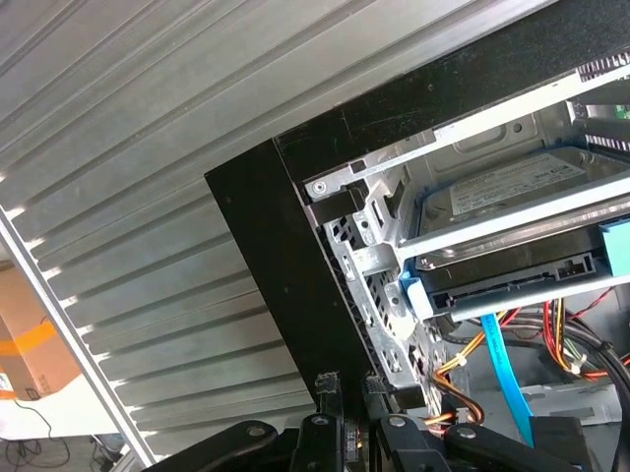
Q: Is the surface at (470, 169) in excess of 50 cm from the lens?
A) No
B) Yes
A: A) No
Q: What's the distance from my viewpoint to the surface at (279, 305)?
A) 16.7 cm
B) 8.4 cm
A: A) 16.7 cm
Q: Given 20 cm, is the surface at (562, 397) nearer the camera than that?
A) No
B) Yes
A: A) No
Q: camera to the surface at (91, 81) distance pls
A) 18.3 cm
B) 70.3 cm
C) 35.9 cm
D) 9.3 cm
A: C) 35.9 cm
